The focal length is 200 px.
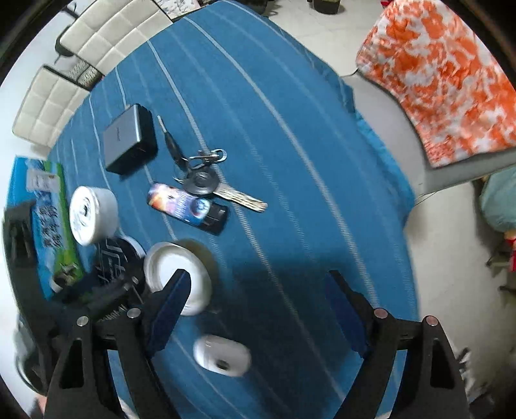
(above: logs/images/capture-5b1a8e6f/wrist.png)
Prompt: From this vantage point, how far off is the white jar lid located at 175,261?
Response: 176mm

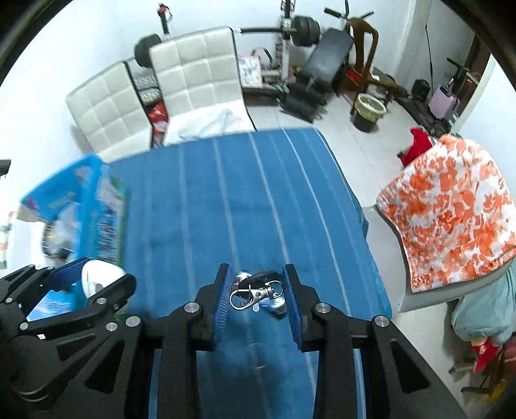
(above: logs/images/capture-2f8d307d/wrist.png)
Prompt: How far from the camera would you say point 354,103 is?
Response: 1196mm

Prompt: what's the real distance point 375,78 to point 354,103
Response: 332mm

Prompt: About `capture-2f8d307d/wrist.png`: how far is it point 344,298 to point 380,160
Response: 1343mm

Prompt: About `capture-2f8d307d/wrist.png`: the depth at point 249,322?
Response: 254mm

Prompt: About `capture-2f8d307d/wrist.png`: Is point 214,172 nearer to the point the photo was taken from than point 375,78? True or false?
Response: true

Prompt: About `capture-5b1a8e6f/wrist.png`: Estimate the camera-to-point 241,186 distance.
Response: 179mm

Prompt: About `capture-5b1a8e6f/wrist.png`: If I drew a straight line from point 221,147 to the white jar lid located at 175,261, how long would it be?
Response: 117mm

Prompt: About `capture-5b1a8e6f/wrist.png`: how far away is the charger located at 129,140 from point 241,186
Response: 137mm

